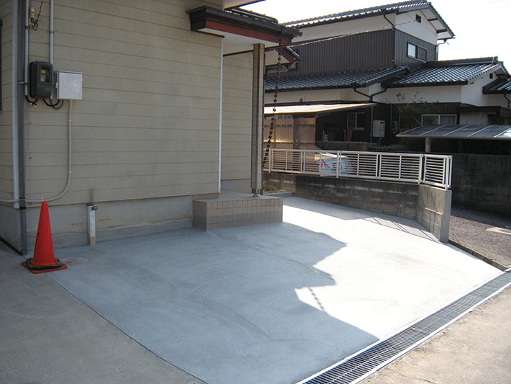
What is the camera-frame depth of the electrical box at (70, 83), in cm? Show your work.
Opposite edges: (68, 71), (68, 100)
Physical size across the line of sight ≈ 33.0 cm
Size in the image = 100 - 71 = 29 px
Focal length ≈ 520 px
Depth = focal length · physical size / size in the image = 520 · 33.0 / 29 = 591.7 cm
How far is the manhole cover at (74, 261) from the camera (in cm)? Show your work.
Opposite edges: (62, 262), (88, 259)
Physical size across the line of sight ≈ 28.9 cm
Size in the image = √((88 - 62)² + (262 - 259)²) = 26 px
Depth = focal length · physical size / size in the image = 520 · 28.9 / 26 = 578.0 cm
